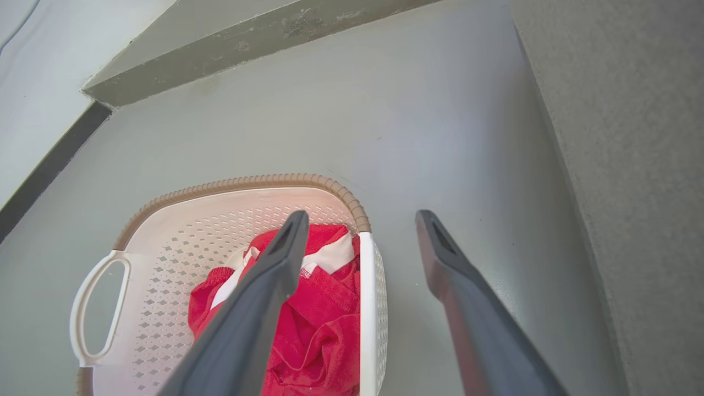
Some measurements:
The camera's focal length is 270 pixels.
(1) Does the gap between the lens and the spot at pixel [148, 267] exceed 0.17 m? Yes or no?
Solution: Yes.
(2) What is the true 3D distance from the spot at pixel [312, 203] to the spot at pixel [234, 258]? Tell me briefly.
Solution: Straight line: 0.167 m.
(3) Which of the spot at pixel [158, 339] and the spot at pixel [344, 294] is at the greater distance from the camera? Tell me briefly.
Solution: It would be the spot at pixel [158, 339].
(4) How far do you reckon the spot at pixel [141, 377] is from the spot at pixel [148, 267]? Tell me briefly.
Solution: About 0.109 m.
